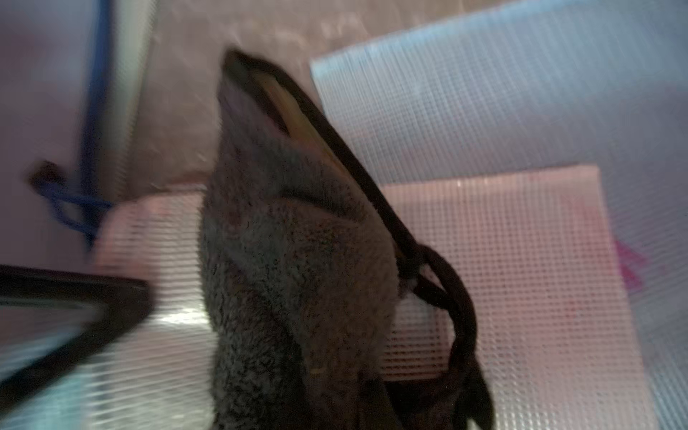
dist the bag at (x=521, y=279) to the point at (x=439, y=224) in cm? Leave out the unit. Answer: 4.5
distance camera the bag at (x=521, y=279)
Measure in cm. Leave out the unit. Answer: 11.6
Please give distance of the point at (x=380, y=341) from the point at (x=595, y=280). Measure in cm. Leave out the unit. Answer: 11.6
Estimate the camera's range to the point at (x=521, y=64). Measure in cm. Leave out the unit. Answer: 13.7
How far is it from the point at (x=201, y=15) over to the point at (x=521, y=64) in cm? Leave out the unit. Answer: 19.1
